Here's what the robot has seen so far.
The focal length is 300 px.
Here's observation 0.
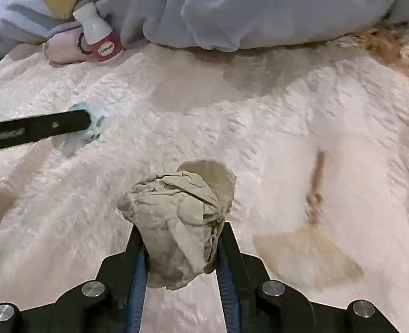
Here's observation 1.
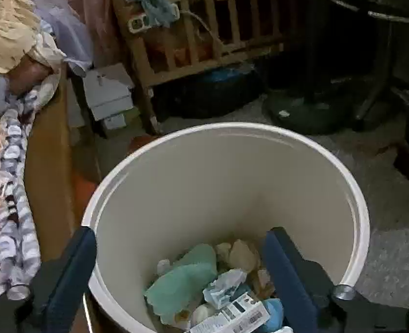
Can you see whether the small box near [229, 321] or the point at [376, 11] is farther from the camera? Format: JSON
{"value": "point at [376, 11]"}
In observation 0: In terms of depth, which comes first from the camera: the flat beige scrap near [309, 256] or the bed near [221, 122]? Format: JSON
{"value": "flat beige scrap"}
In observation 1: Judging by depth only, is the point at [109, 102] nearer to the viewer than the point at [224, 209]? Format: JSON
{"value": false}
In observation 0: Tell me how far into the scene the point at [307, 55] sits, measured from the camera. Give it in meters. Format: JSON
{"value_m": 0.286}
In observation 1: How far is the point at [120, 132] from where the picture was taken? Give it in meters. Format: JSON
{"value_m": 1.177}
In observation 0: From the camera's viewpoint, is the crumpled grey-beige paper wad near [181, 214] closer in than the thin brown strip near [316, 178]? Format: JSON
{"value": true}
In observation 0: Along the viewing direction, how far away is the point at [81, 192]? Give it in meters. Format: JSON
{"value_m": 0.288}
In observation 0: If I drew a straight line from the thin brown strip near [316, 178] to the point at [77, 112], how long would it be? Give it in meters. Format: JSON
{"value_m": 0.203}
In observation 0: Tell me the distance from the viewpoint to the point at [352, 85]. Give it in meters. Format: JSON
{"value_m": 0.234}
